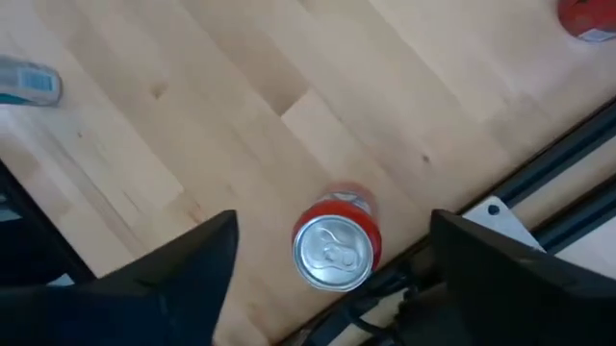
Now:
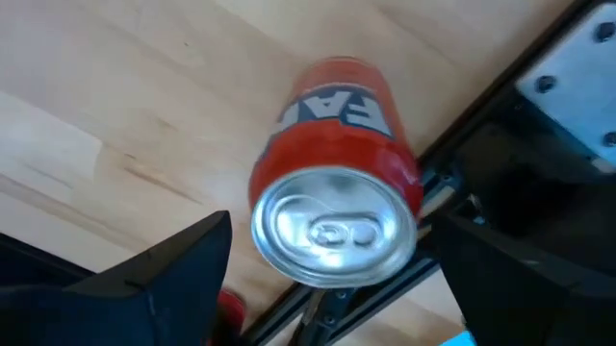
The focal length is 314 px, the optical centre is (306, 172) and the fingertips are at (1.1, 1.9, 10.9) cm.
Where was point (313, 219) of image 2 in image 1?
[328, 240]
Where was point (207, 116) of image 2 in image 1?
[259, 193]
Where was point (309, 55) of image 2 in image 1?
[335, 176]
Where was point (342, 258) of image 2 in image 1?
[332, 272]
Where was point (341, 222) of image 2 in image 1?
[340, 248]
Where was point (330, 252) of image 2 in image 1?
[328, 266]
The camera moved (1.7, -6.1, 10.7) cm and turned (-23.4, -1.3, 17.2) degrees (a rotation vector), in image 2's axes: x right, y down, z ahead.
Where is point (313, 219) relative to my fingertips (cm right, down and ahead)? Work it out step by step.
Same point in image 1: (328, 240)
Lens distortion: small
With the camera's turn undone = (328, 240) rotated by (23.4, 1.3, -17.2) degrees = (335, 101)
Disparity in y = 101 - 219 = -118 px
Pixels from centre = 101 - 172 = -71 px
Depth = (focal length · move down - pixels from centre · move ahead) / disparity = (314 · (-6.1) - (-71) · 10.7) / (-118) = (-1915.4 - (-759.7)) / (-118) = -1155.7 / (-118) = 9.8 cm
Right of the camera = (x - centre x) · depth / focal length = (313 - 306) · 9.8 / 314 = 0.2 cm
Down from the camera = (y - centre y) · depth / focal length = (219 - 172) · 9.8 / 314 = 1.5 cm
From the fingertips = (right, down, depth) - fingertips = (0.2, 1.5, 9.8) - (1.1, 1.9, 10.9) = (-0.9, -0.4, -1.1) cm
Between the fingers? yes
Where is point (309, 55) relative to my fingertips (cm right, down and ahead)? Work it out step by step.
Same point in image 1: (335, 176)
Lens distortion: small
With the camera's turn undone = (335, 176) rotated by (23.4, 1.3, -17.2) degrees = (324, 32)
Disparity in y = 32 - 55 = -23 px
Pixels from centre = 32 - 172 = -140 px
Depth = (focal length · move down - pixels from centre · move ahead) / disparity = (314 · (-6.1) - (-140) · 10.7) / (-23) = (-1915.4 - (-1498)) / (-23) = -417.4 / (-23) = 18.1 cm
Right of the camera = (x - centre x) · depth / focal length = (309 - 306) · 18.1 / 314 = 0.2 cm
Down from the camera = (y - centre y) · depth / focal length = (55 - 172) · 18.1 / 314 = -6.7 cm
From the fingertips = (right, down, depth) - fingertips = (0.2, -6.7, 18.1) - (1.1, 1.9, 10.9) = (-0.9, -8.6, 7.2) cm
Between the fingers? no
